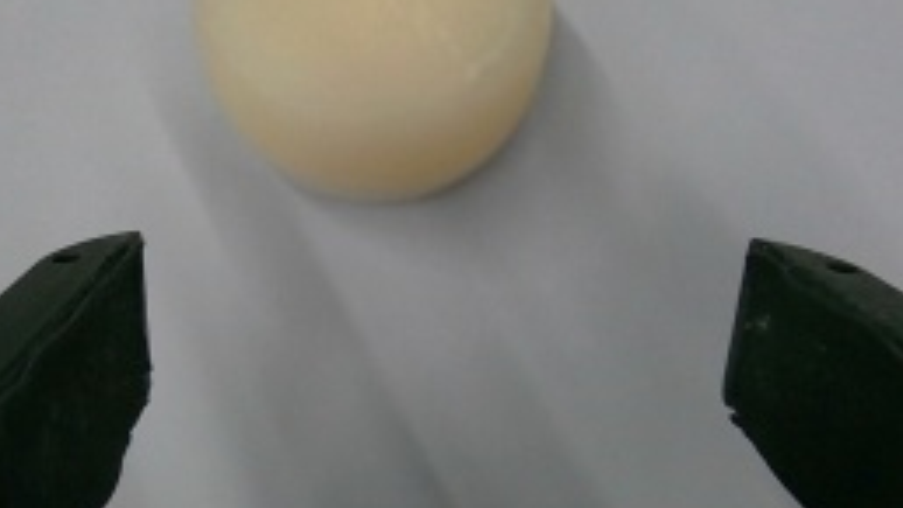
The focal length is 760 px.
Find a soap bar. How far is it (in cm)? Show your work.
Location: (376, 15)
Opposite edges: (194, 19), (551, 19)
Size in the image = 551 - 194 = 357 px
Real size ≈ 6.2 cm
Depth = focal length * real size / size in the image = 760 * 6.2 / 357 = 13.2 cm
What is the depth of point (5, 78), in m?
0.170
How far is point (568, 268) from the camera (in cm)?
15.3
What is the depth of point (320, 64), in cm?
12.6
